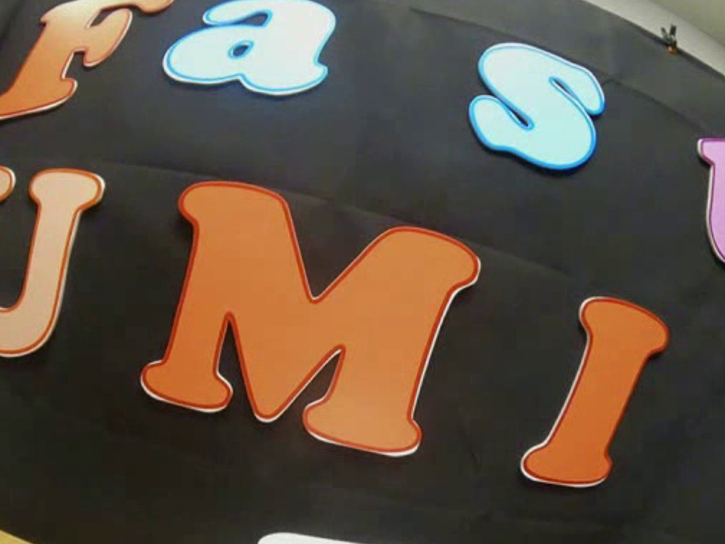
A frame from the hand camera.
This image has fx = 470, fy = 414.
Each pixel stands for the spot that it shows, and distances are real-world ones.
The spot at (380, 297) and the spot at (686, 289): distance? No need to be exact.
470 millimetres
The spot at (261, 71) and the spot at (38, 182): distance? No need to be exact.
333 millimetres
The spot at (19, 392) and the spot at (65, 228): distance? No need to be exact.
262 millimetres
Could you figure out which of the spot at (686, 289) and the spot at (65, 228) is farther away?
the spot at (686, 289)
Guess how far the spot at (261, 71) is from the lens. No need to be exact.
547 millimetres
